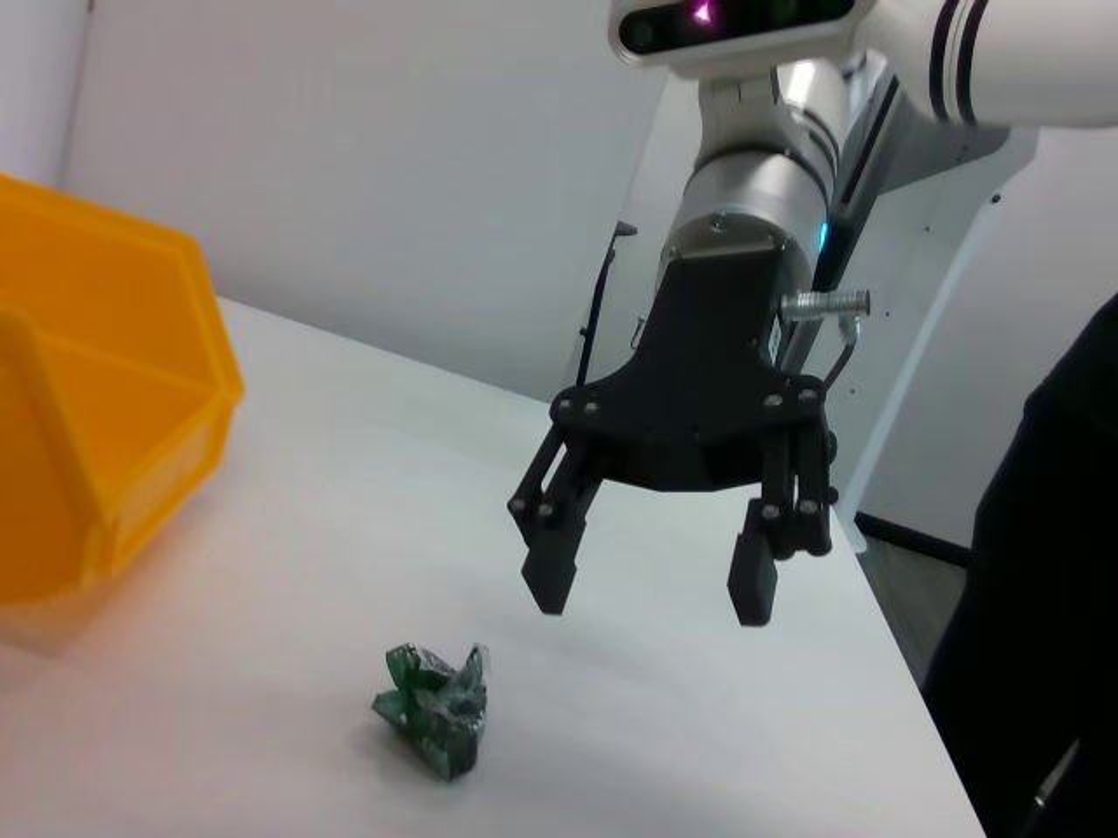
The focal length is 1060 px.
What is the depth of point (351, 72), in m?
0.755
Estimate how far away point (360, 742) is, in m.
0.379
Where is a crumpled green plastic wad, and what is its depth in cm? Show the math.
Location: (434, 707)
Endpoints: (428, 766), (431, 651)
Span in the image = √((431 - 428)² + (766 - 651)²) = 115 px
True span ≈ 4.1 cm
Depth = focal length · true span / span in the image = 1060 · 4.1 / 115 = 37.8 cm
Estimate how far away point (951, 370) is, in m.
2.617
